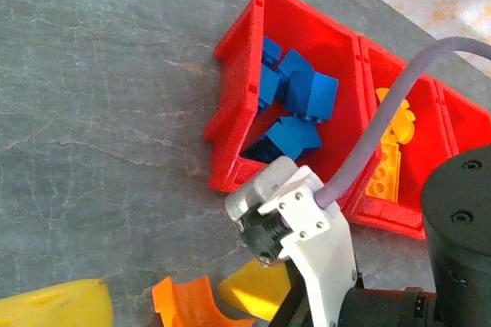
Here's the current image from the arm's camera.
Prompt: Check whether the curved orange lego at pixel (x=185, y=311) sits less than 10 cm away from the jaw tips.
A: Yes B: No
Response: B

